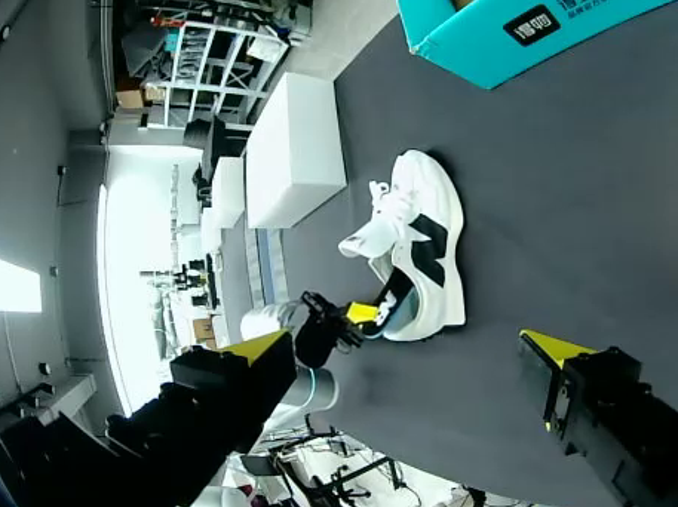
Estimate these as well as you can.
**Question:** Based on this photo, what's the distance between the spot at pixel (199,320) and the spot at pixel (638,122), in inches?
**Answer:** About 188.2 in.

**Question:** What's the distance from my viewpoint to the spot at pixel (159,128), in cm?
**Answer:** Looks like 423.4 cm.

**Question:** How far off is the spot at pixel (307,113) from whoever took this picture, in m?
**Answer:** It's roughly 0.682 m from the lens.

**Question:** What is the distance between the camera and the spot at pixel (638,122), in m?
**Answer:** I'd say 0.193 m.

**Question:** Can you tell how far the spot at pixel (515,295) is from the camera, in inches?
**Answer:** Estimated at 14.3 in.

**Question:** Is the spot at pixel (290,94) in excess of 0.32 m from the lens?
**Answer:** yep

